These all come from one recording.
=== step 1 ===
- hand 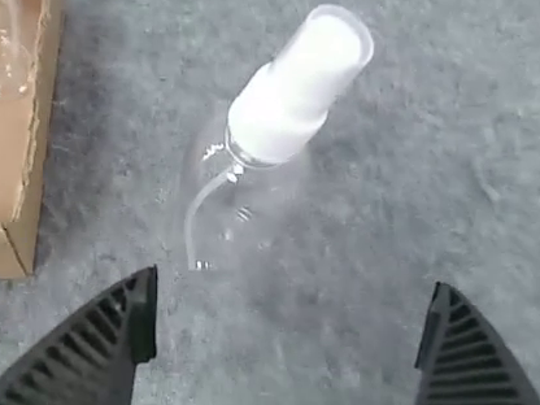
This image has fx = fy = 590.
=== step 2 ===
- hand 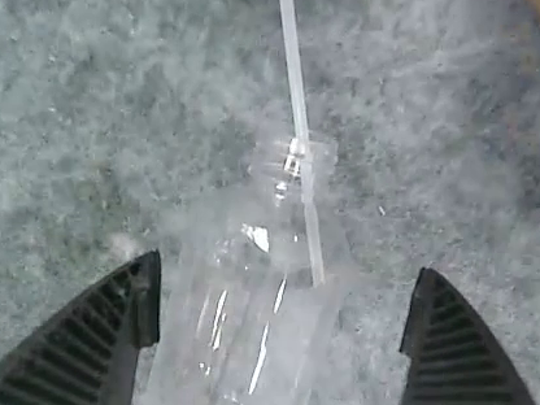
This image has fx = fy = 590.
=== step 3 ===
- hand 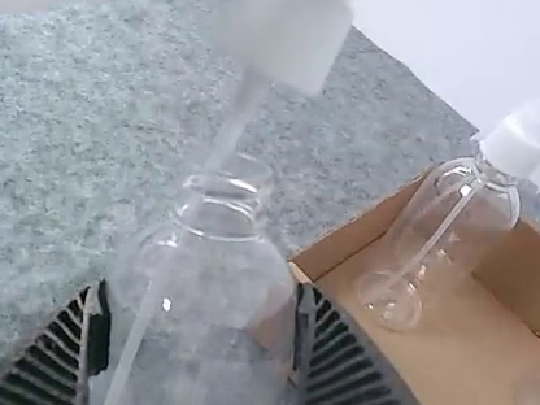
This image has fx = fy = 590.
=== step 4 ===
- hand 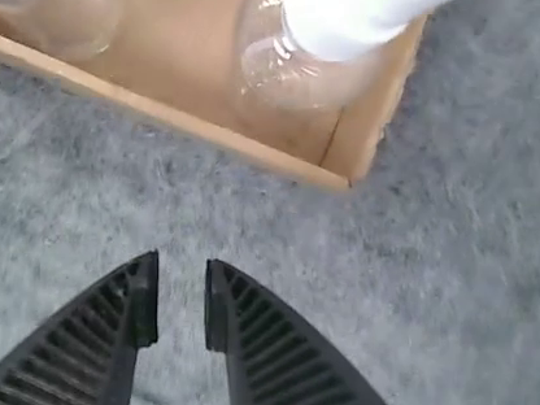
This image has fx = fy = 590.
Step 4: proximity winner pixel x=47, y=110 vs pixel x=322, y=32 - pixel x=322, y=32
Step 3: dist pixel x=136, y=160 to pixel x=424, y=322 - 174 millimeters
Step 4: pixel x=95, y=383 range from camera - 93 millimeters
